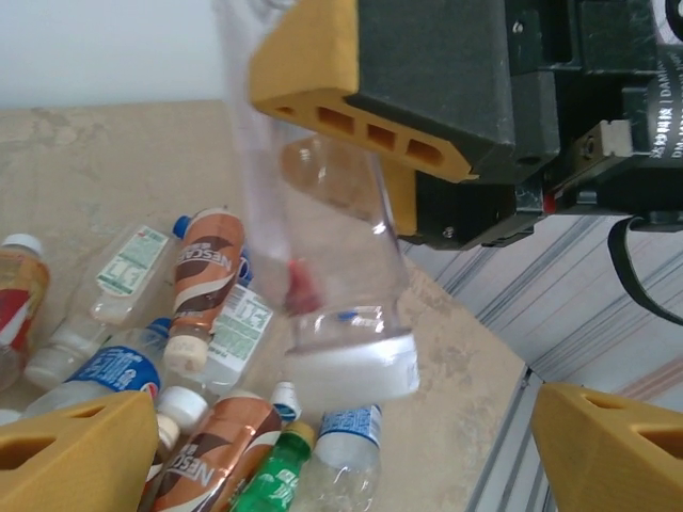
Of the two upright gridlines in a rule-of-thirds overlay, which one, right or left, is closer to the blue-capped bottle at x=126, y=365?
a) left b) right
a

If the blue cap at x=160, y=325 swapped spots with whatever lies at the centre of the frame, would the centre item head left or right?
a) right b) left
b

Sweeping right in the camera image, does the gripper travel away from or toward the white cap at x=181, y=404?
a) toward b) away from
b

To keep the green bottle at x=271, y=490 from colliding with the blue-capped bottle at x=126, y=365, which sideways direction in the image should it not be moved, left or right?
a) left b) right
a

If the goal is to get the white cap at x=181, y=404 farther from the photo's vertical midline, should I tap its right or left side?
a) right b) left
a

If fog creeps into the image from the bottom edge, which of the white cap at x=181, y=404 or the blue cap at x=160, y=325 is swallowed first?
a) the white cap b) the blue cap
a

